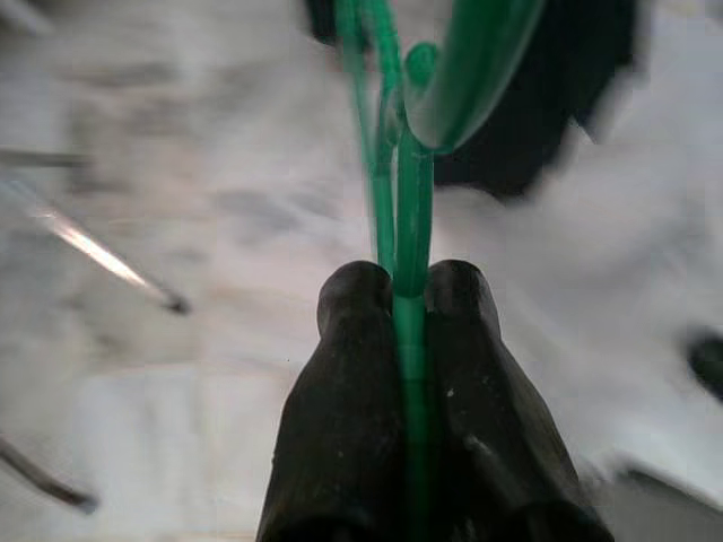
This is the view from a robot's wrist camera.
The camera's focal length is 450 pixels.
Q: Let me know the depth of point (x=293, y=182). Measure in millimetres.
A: roughly 881 millimetres
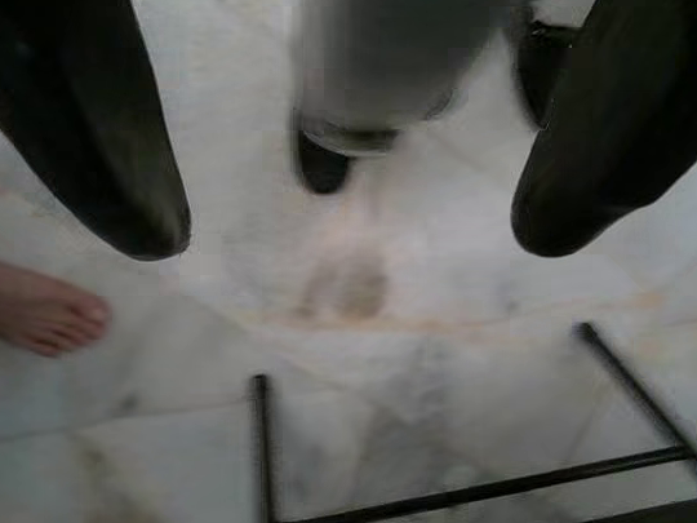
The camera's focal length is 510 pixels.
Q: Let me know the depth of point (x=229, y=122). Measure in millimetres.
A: roughly 613 millimetres
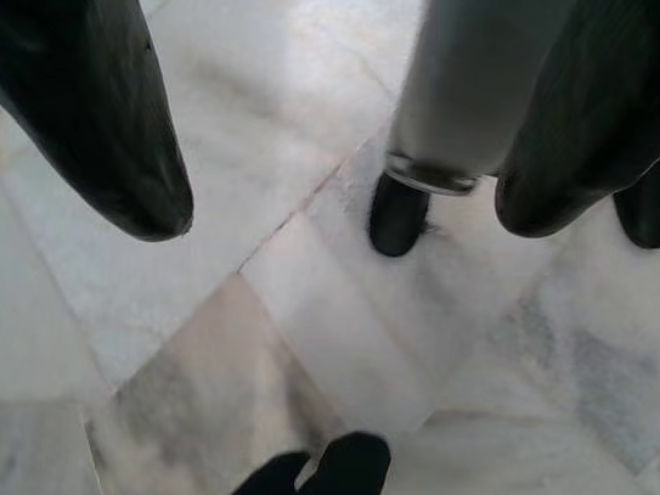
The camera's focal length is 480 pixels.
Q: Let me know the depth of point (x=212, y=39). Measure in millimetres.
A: roughly 651 millimetres
